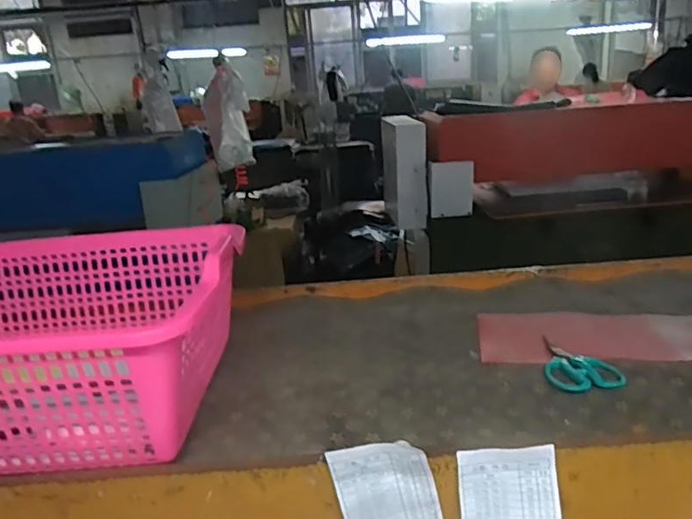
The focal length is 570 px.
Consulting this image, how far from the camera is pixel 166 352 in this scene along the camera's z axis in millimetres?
546

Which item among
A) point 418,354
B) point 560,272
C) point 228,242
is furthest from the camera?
point 560,272

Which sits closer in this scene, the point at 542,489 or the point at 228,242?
the point at 542,489

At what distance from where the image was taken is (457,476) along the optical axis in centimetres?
55.4

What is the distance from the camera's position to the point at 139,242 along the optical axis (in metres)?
0.845

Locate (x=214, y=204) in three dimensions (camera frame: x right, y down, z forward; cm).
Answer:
(-65.5, -27.5, 286.8)

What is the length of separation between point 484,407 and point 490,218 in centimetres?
229.5

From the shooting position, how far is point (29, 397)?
55.6cm

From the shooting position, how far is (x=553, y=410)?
640 millimetres

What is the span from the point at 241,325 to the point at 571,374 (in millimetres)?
504

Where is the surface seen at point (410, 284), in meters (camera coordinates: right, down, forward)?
(0.115, 0.044, 1.023)

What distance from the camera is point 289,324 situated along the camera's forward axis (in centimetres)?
93.1

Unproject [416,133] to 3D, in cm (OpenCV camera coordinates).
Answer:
(32.9, -58.9, 266.4)

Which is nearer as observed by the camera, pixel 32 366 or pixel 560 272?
pixel 32 366

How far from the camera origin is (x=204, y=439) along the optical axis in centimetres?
63.9

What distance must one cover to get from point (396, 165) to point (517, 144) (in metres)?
0.610

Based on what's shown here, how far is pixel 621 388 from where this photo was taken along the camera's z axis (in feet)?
2.143

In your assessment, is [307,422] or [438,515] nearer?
[438,515]

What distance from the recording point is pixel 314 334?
88.4cm

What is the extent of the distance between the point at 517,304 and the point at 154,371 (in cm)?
60.7

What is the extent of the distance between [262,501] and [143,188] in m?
2.257

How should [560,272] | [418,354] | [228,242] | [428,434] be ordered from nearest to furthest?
[428,434]
[228,242]
[418,354]
[560,272]

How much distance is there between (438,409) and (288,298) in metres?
0.439
